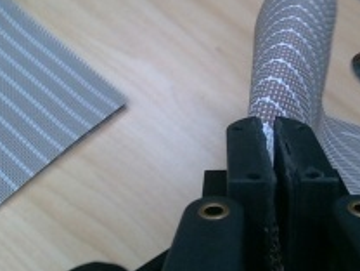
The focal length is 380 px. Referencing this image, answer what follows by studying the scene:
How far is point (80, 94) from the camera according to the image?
0.308 m

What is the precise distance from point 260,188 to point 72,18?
1.038ft

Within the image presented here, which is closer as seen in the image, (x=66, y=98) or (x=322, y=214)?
(x=322, y=214)

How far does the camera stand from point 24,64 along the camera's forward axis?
0.319 m

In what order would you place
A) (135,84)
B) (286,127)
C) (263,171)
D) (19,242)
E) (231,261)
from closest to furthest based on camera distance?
(231,261) → (263,171) → (286,127) → (19,242) → (135,84)

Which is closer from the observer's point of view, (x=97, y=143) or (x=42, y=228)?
(x=42, y=228)

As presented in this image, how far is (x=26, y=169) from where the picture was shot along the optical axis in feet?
0.909

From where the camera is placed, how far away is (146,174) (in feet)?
0.917

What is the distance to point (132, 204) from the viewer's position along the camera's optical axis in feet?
0.883

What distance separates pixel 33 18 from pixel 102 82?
0.094 m

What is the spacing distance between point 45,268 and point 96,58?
0.168 metres

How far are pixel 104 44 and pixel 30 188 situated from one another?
0.448ft

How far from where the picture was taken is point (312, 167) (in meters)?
0.079

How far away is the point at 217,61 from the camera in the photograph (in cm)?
33.5

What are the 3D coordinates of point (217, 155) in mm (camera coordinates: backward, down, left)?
(-290, 15, -30)

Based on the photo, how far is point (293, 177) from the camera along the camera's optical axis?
0.255 feet

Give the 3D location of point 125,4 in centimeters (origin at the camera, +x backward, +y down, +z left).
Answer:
(-36.1, -12.4, 5.0)

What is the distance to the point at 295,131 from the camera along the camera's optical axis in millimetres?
98

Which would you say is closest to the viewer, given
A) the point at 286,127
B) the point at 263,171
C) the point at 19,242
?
the point at 263,171

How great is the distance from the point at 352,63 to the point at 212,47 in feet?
0.456

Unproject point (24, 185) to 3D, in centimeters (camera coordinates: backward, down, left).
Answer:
(-27.3, 3.3, 10.3)

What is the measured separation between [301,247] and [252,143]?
0.028 meters

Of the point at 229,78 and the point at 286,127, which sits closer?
the point at 286,127
